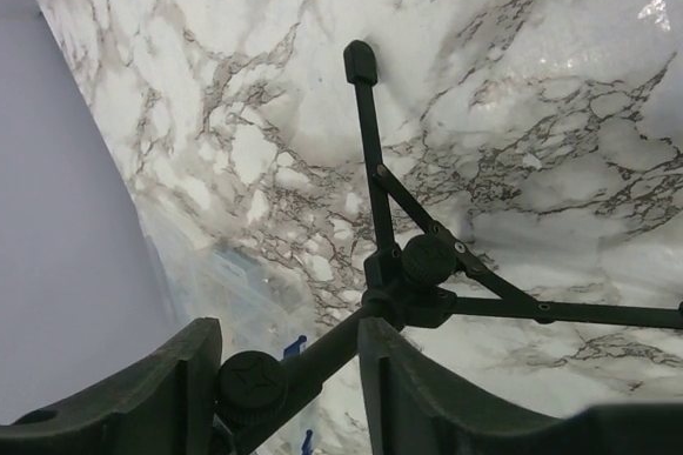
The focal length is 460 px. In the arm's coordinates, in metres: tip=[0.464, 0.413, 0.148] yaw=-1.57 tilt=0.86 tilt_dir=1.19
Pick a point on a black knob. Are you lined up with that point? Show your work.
Black knob: at (250, 381)
Where the gripper would land if lowered straight down: (291, 330)
Offset right in the picture ≈ 0.006 m, after correcting for the viewing angle (in raw pixels, the point is left of the landing spot)
Offset up in the picture ≈ -0.003 m
Picture right, in the arm's axes = (cos(yaw), sin(yaw)) = (cos(-1.57), sin(-1.57)) = (0.001, -1.000)
Picture up, in the arm's axes = (-sin(yaw), cos(yaw)) = (1.000, 0.001)
Move = offset right * picture right + offset up * picture up = 0.006 * (0.001, -1.000) + (-0.003) * (1.000, 0.001) = (-0.003, -0.006) m
New position = tip + move = (0.464, 0.413) + (-0.003, -0.006) = (0.461, 0.407) m
Distance to move = sqrt((-0.003)^2 + (-0.006)^2) = 0.007 m
Lined up (within 0.02 m)? 0.007 < 0.02, so yes
